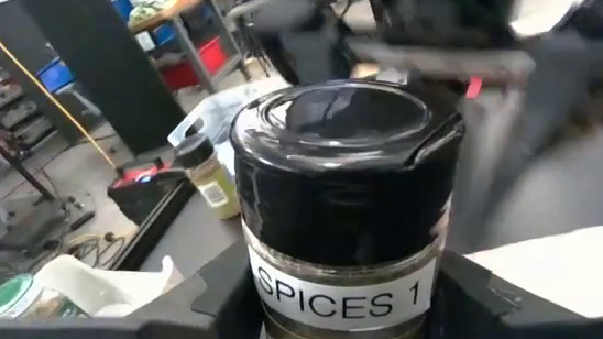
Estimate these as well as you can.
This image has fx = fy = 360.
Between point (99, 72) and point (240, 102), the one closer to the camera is point (240, 102).
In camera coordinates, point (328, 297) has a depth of 6.7 cm.
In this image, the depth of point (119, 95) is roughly 281.6 cm.
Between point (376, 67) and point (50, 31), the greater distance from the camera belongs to point (50, 31).
